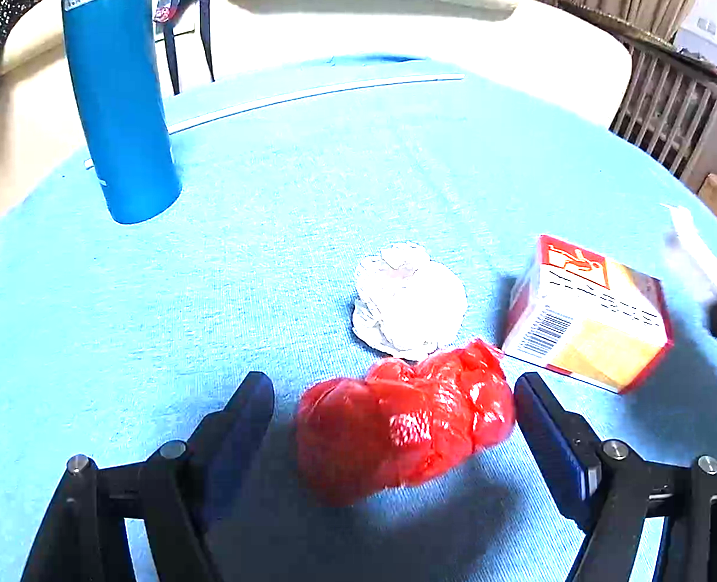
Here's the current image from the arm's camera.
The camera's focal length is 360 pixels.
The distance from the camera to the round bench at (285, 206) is 9.7 inches.
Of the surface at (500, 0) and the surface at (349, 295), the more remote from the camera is the surface at (500, 0).
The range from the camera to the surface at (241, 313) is 7.2 inches.
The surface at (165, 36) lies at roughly 17.0 inches from the camera.
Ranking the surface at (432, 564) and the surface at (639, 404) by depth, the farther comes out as the surface at (639, 404).
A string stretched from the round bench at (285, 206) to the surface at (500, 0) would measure 22.2 inches.
